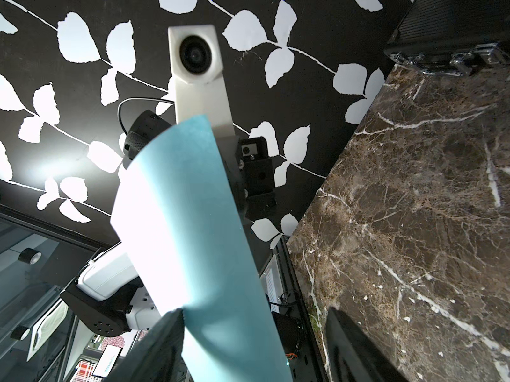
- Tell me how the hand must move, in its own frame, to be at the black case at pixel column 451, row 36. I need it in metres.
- 0.275 metres to the right; 0.142 metres up; 0.300 metres forward.
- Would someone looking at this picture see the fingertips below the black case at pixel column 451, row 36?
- Yes.
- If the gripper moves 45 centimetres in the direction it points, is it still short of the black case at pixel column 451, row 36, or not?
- No.
